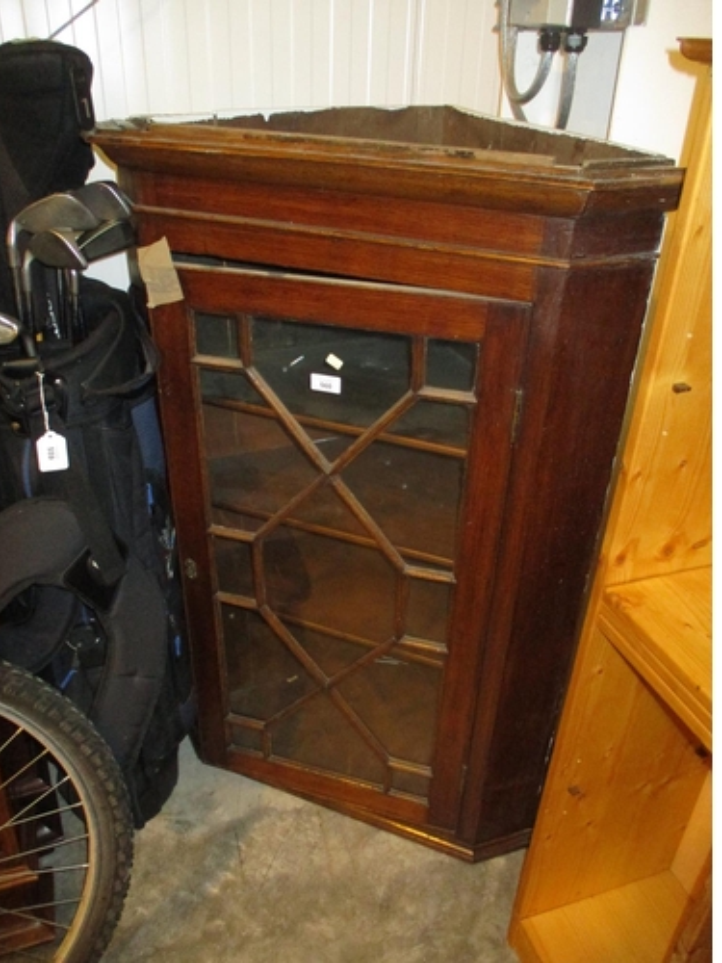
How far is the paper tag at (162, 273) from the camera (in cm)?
119.9
